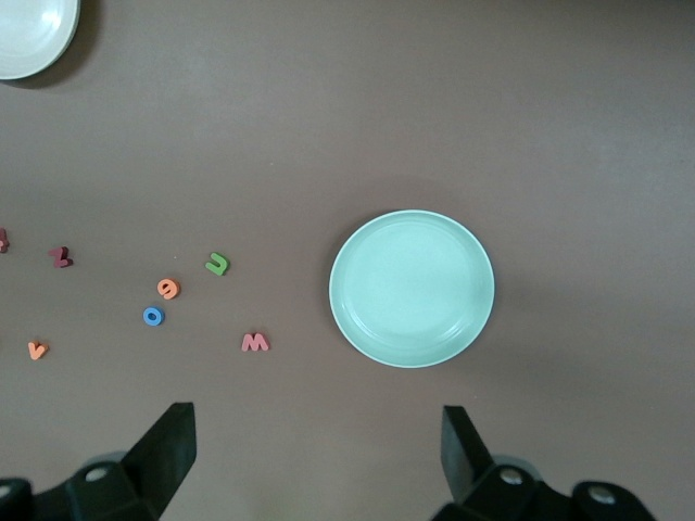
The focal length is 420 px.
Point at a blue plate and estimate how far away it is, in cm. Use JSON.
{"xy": [411, 288], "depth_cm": 52.6}
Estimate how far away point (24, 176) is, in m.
0.529
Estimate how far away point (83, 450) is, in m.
0.616
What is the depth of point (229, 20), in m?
0.475
